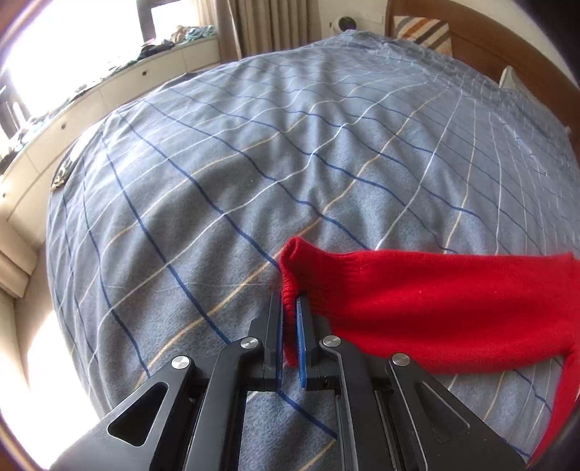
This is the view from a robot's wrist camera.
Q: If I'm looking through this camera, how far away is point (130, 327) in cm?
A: 10.4 cm
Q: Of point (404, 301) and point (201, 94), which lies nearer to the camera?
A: point (404, 301)
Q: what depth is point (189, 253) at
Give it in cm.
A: 13.3 cm
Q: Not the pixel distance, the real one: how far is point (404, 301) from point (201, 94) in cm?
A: 37.7 cm
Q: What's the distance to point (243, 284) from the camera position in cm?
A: 12.6 cm
